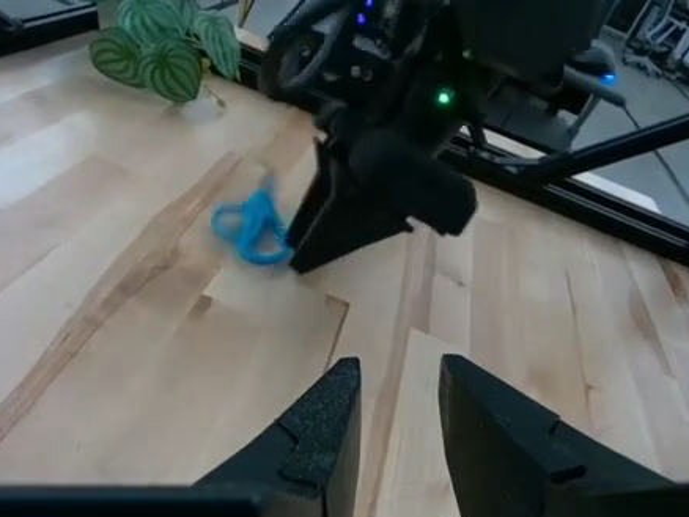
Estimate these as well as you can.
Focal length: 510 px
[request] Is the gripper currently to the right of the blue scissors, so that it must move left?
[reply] Yes
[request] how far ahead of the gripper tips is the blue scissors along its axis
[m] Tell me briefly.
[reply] Close to 0.264 m.
